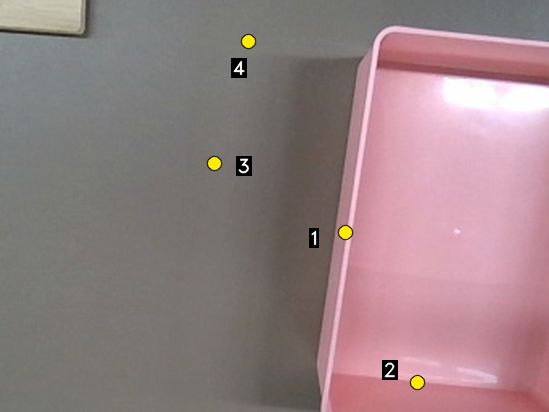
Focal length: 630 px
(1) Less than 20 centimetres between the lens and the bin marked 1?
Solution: Nope
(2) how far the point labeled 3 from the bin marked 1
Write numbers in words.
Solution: Fourteen centimetres
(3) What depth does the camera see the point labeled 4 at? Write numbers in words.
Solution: Fifty-seven centimetres
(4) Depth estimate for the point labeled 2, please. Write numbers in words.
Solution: Sixty-two centimetres
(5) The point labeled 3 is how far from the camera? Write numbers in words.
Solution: Fifty-eight centimetres
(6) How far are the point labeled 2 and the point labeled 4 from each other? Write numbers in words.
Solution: Thirty-six centimetres
